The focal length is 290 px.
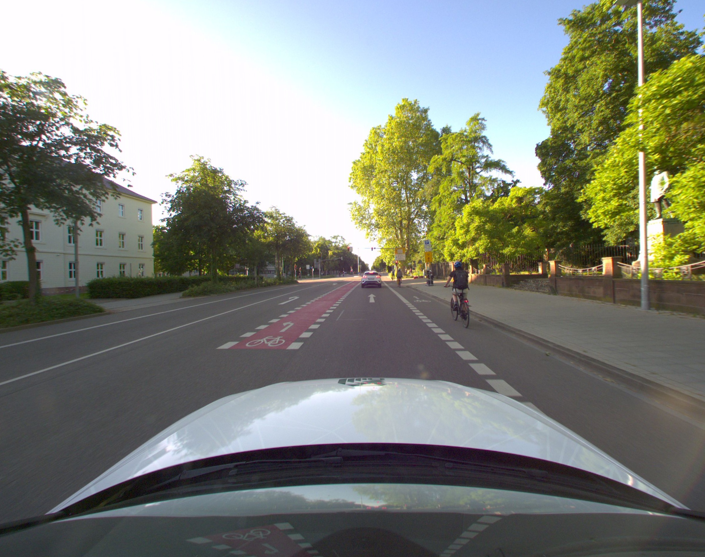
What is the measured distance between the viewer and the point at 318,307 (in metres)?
12.0

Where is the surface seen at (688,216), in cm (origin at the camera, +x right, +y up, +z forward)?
(1165, 212, 960)

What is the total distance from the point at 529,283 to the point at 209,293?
22997 millimetres

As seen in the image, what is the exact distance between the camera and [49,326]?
1045cm

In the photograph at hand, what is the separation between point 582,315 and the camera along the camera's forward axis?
24.2 feet

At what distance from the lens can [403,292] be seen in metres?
18.3

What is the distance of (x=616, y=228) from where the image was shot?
23534 millimetres

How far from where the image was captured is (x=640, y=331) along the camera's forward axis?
5.60 metres

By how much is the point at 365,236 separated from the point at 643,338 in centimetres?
4753

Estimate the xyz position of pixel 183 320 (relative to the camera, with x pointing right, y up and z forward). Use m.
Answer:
(-5.79, -1.41, 9.94)

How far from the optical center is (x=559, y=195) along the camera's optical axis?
3126 cm

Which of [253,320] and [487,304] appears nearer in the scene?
[253,320]

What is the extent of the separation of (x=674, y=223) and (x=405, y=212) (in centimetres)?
3280

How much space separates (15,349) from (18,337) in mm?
2348

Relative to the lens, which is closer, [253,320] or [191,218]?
[253,320]

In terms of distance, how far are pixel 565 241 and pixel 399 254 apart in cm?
2345

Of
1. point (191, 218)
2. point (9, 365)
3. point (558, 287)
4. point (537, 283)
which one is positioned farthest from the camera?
point (191, 218)

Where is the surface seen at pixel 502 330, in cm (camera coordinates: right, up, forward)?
(372, -126, 703)

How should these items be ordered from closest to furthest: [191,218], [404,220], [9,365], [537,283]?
1. [9,365]
2. [537,283]
3. [191,218]
4. [404,220]

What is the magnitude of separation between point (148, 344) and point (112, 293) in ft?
73.3

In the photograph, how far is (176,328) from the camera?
817 cm

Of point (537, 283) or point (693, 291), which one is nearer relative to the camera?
point (693, 291)

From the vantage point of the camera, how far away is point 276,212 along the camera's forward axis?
134 feet
